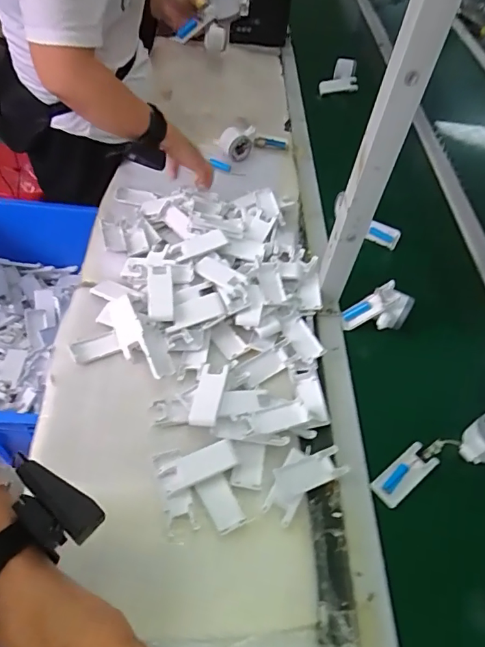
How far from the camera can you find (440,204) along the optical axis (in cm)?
102.0

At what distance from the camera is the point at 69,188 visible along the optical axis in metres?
1.038

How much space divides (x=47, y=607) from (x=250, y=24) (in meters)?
1.572

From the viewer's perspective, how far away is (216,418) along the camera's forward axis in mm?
607

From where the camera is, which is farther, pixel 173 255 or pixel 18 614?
pixel 173 255

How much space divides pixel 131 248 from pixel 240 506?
469 mm

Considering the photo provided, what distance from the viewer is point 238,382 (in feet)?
2.133

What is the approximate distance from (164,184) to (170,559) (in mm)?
707

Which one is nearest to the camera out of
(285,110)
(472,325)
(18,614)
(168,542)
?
(18,614)

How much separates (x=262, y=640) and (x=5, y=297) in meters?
0.845

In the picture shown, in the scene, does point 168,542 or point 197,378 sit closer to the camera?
point 168,542

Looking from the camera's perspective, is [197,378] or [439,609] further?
[197,378]

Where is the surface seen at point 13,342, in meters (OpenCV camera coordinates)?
(-0.461, 0.039, 0.889)

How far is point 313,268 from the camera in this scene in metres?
0.792

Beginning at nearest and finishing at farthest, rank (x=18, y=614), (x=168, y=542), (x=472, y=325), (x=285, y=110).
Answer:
1. (x=18, y=614)
2. (x=168, y=542)
3. (x=472, y=325)
4. (x=285, y=110)

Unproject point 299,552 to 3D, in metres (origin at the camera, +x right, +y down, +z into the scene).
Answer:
(0.067, 0.274, 0.530)

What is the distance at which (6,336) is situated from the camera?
2.939 feet

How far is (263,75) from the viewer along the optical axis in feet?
4.451

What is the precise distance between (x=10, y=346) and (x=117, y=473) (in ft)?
1.469

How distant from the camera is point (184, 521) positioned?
0.529 metres

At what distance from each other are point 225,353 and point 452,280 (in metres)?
0.563

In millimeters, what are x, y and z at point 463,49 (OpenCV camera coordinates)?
(777, -962, 1687)

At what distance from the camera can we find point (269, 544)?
1.722 ft
